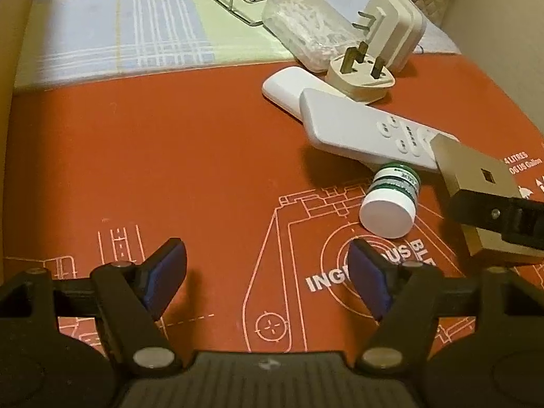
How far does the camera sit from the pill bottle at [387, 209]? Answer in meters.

Its depth is about 0.205 m.

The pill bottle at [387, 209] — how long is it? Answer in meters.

It's about 0.045 m long.

